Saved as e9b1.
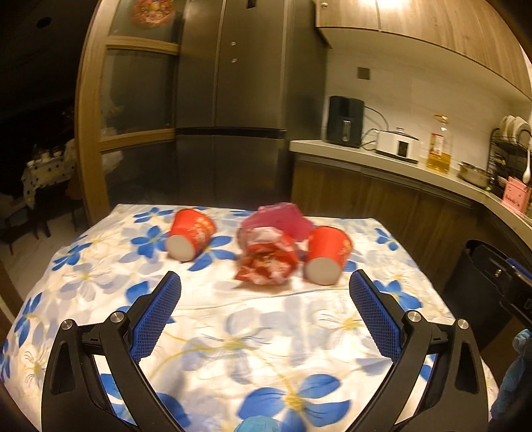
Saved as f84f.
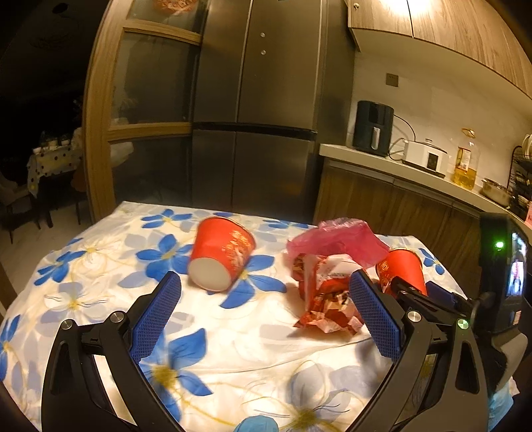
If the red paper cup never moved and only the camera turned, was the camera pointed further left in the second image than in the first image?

no

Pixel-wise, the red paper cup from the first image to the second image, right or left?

left

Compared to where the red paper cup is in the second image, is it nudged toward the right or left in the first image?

right

